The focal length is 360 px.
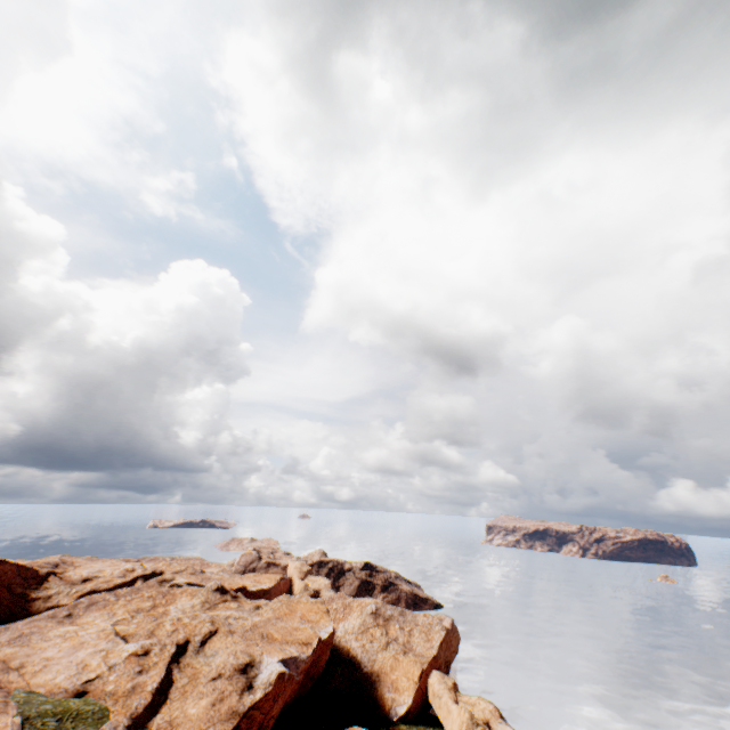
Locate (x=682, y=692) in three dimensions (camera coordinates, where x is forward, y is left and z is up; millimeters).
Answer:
(57625, -50152, -51772)

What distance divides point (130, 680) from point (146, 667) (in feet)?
7.07

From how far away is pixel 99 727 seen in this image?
89.8 feet

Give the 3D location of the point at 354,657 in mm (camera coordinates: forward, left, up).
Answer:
(54188, 1609, -43435)

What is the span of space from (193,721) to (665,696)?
228 ft

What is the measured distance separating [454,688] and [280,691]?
2763cm

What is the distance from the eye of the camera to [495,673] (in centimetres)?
6066

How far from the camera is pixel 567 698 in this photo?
178ft

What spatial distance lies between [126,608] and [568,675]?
70456 mm

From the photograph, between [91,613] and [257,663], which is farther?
[91,613]

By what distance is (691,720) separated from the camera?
50.4 m

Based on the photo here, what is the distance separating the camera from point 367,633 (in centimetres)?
6044

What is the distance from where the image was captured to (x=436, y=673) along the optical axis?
49094mm

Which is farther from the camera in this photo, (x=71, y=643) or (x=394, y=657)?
(x=394, y=657)

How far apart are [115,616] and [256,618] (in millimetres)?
18379

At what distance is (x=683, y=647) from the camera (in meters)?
76.1

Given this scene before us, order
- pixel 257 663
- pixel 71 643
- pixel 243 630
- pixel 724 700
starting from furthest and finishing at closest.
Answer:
pixel 724 700
pixel 243 630
pixel 71 643
pixel 257 663

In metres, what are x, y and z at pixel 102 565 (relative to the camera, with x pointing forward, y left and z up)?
(75.56, 54.43, -41.44)

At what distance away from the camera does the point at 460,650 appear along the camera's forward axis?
68.7 meters

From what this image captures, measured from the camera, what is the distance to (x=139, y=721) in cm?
2909

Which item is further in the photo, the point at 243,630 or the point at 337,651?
the point at 337,651

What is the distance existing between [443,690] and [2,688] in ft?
145

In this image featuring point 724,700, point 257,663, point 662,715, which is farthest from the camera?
point 724,700
